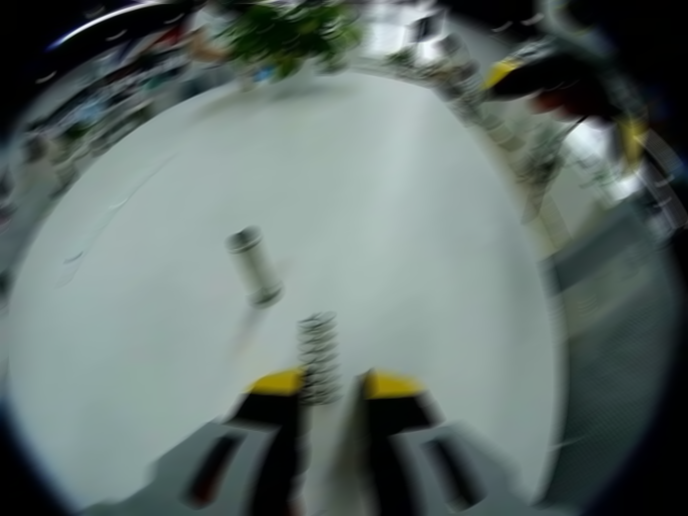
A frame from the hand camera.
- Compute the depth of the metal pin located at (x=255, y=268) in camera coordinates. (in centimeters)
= 11.7
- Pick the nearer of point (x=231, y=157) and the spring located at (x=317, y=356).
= spring located at (x=317, y=356)
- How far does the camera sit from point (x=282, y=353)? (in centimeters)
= 12.7
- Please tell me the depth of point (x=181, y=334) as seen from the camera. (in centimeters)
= 12.6
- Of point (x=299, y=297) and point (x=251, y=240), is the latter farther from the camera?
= no
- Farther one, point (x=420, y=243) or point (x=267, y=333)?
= point (x=420, y=243)
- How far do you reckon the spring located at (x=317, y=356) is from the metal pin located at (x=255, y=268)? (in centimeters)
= 6.3
